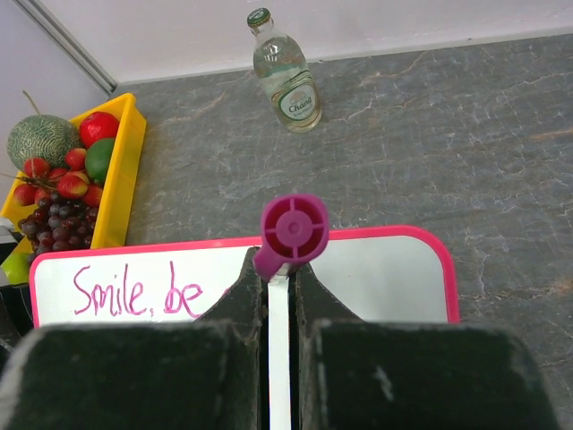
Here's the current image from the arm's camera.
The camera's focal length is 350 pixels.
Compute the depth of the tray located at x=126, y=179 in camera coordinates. 56.6 cm
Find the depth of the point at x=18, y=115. 70.6 cm
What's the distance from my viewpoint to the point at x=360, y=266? 19.8 cm
